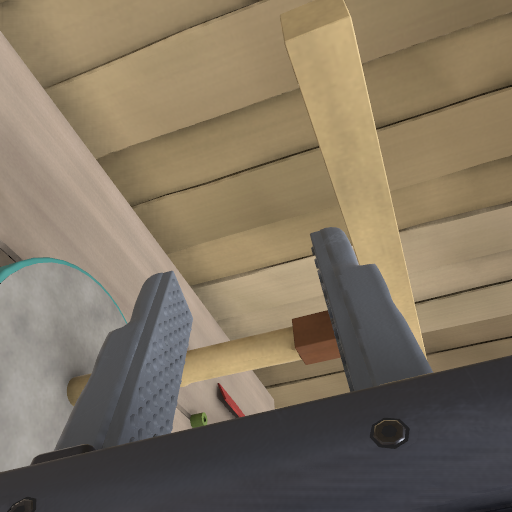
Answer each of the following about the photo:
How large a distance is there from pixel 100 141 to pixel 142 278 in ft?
0.519

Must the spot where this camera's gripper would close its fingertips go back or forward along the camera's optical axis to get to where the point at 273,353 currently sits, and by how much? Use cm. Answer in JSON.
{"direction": "forward", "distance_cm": 9.2}

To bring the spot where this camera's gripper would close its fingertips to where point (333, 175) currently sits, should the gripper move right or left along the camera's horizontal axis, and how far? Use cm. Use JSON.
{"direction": "right", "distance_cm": 2.8}

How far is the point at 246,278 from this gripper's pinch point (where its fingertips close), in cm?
54.3

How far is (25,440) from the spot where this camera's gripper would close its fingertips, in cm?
16.6

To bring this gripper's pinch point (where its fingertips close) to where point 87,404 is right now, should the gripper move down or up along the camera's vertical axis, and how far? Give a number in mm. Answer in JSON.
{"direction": "down", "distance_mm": 25}

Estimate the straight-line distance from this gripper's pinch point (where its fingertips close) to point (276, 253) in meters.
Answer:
0.515

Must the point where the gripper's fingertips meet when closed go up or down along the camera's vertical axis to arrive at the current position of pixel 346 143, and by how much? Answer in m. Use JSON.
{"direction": "up", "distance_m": 0.042}

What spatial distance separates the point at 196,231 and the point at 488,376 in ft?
1.892

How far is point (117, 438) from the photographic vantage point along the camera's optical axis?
9.1 centimetres

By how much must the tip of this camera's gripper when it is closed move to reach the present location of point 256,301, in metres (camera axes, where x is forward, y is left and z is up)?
(0.584, -0.003, -0.064)

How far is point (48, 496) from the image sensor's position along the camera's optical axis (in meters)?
0.065

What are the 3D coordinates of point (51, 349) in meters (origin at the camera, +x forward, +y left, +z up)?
(0.275, 0.119, -0.054)

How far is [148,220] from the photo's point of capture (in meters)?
0.608

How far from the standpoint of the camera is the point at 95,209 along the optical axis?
47.8cm

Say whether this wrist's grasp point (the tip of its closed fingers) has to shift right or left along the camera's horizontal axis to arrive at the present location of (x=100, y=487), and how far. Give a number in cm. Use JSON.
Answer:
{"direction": "left", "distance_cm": 1.9}

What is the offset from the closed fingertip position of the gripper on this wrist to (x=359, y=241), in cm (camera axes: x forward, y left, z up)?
(2.8, -4.2, 1.3)

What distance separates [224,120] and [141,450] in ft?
1.575

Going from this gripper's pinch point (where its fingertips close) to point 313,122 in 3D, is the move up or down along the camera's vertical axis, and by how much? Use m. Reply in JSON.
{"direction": "up", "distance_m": 0.047}

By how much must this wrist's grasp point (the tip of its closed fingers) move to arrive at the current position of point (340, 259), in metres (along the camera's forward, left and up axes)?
(-0.029, -0.025, 0.006)
